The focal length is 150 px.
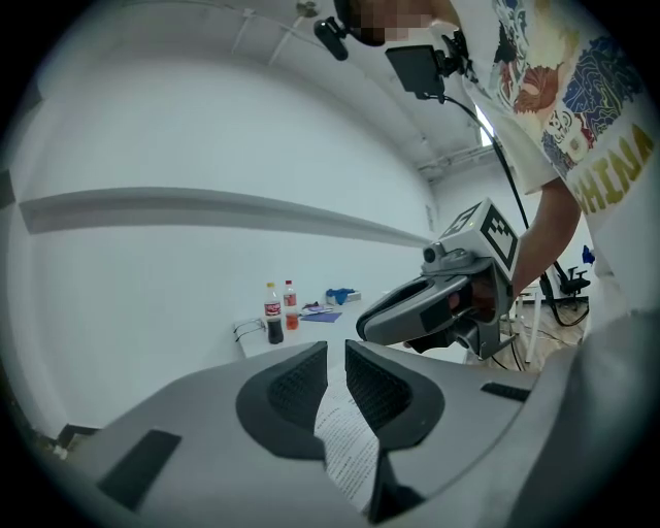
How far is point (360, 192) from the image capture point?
1.448 metres

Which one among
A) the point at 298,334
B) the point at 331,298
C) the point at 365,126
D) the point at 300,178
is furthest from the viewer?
the point at 365,126

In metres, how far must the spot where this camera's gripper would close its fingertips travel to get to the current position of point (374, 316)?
0.034

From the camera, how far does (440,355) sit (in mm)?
372

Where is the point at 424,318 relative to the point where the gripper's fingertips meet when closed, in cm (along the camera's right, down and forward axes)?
(6.1, -1.2, -0.4)

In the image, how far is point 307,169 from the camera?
108.1 cm

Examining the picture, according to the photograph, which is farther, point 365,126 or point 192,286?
point 365,126

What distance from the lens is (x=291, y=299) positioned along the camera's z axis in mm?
723

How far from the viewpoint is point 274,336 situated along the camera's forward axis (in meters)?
0.560

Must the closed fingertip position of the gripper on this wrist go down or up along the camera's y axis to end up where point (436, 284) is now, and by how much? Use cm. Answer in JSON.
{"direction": "up", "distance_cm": 3.5}

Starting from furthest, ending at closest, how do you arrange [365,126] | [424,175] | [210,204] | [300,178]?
[424,175] > [365,126] > [300,178] > [210,204]

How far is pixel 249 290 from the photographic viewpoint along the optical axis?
90.2cm

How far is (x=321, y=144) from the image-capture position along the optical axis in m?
1.183

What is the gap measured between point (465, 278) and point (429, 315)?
0.045 metres

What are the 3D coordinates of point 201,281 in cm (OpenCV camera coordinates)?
(-75.5, 9.6, 73.1)

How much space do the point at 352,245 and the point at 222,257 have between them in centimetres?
111.5

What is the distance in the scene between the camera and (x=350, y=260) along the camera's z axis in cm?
149.4

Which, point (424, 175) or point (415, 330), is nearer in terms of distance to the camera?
point (415, 330)

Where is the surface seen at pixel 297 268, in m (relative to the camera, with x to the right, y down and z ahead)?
(-0.271, 0.033, 1.134)

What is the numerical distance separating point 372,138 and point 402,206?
103.5cm

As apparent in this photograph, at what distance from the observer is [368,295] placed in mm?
1628

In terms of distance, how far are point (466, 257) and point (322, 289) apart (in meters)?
1.179

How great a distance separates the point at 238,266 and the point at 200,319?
386mm

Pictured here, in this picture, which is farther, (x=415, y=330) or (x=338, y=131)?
(x=338, y=131)

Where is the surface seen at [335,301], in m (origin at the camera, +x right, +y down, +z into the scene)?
(0.012, 0.288, 1.177)

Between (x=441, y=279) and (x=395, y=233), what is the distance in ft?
6.825

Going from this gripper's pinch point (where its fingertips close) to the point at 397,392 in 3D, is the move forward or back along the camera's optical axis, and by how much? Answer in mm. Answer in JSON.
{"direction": "back", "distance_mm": 55}
